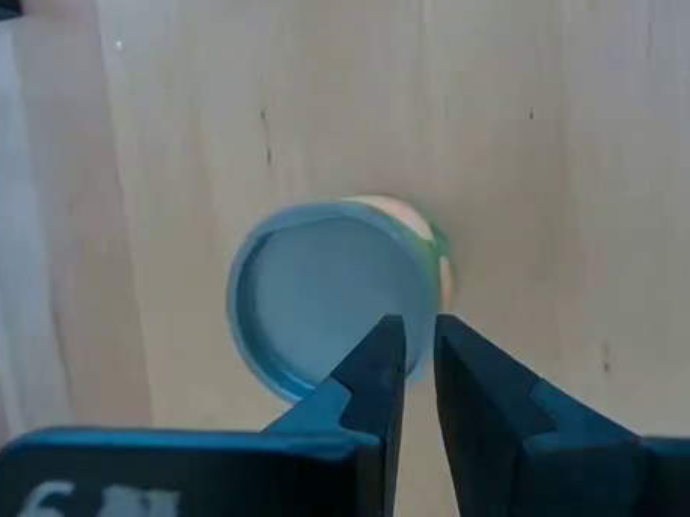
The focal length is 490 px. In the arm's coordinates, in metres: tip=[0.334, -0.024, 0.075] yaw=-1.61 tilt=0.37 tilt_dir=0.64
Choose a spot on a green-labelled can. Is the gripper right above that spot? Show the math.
Green-labelled can: at (329, 309)
Going straight down, the gripper lands at: (447, 286)
Offset right in the image ≈ -0.030 m
Offset up in the image ≈ 0.000 m
Image right, in the arm's axes = (cos(yaw), sin(yaw)) = (cos(-1.61), sin(-1.61)) = (-0.039, -0.999)
Image up, in the arm's axes = (-sin(yaw), cos(yaw)) = (0.999, -0.039)
Move = offset right × image right + offset up × image up = -0.030 × (-0.039, -0.999) + 0.000 × (0.999, -0.039) = (0.001, 0.030) m
Target = tip + move = (0.334, -0.024) + (0.001, 0.030) = (0.335, 0.006) m
Distance to move = √(0.001² + 0.030²) = 0.030 m
Lined up (within 0.02 m)? 0.030 ≥ 0.02, so no
